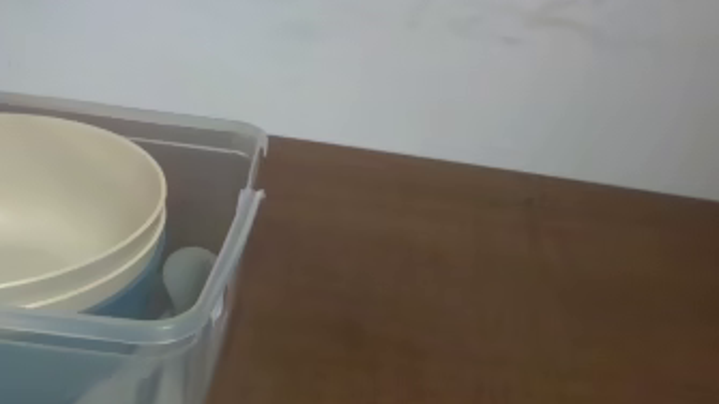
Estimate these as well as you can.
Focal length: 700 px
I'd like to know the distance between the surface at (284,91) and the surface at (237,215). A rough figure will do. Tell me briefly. 14 in or so.
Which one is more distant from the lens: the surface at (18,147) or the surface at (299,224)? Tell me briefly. The surface at (299,224) lies farther out.
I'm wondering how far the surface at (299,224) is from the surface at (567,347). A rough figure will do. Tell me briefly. About 8 in, straight-line.
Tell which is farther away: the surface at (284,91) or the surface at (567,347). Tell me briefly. Probably the surface at (284,91).
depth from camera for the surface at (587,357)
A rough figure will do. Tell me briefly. 16 in from the camera.
